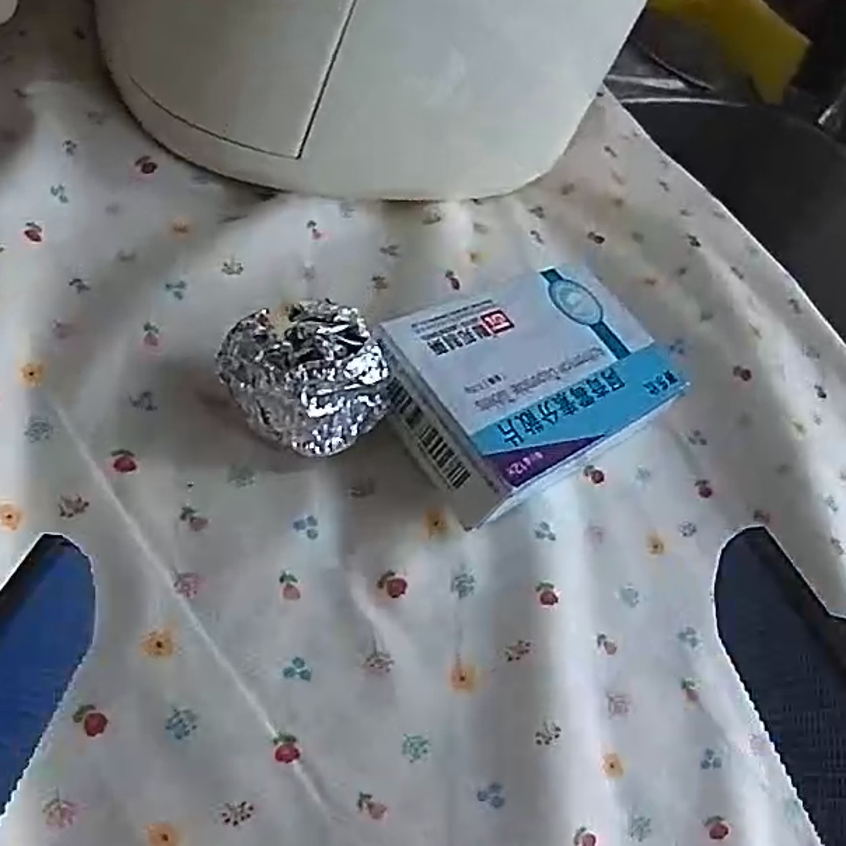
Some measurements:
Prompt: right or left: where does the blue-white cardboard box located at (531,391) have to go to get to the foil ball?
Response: Left.

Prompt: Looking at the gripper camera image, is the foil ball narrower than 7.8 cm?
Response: Yes.

